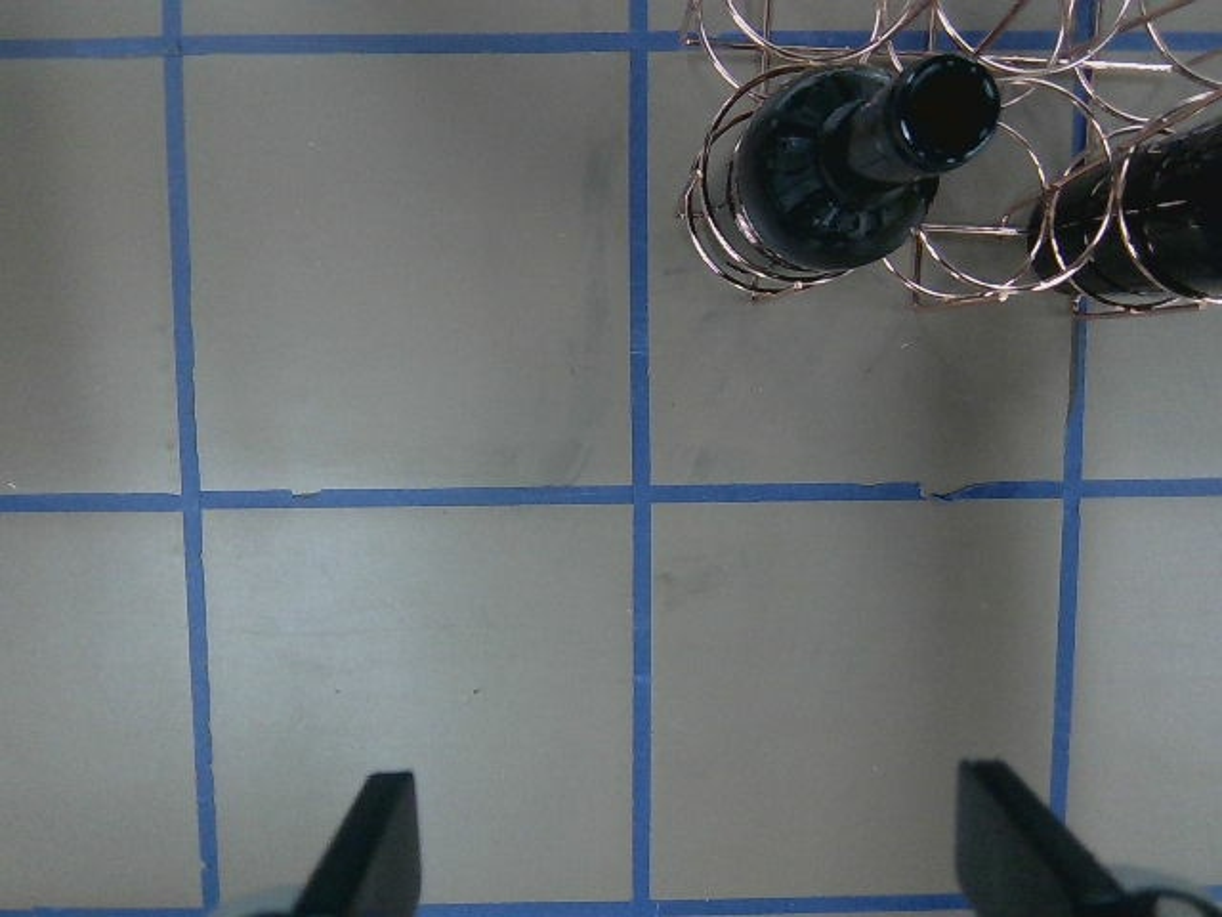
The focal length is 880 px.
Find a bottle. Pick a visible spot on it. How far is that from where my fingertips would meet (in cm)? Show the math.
Where the fingertips would meet: at (682, 785), depth ≈ 16.0 cm
Bottle: at (837, 161), depth ≈ 27.6 cm
Forward = object depth - fingertip depth = 27.6 - 16.0 = 11.6 cm
Right of the fingertips ≈ 5.6 cm
Down from the fingertips ≈ -15.1 cm
Straight-line distance = √(forward² + right² + down²) = √(11.6² + 5.6² + (-15.1)²) = 19.8 cm
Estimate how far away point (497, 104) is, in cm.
46.1
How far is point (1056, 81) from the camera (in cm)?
46.4
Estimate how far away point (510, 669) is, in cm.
48.8
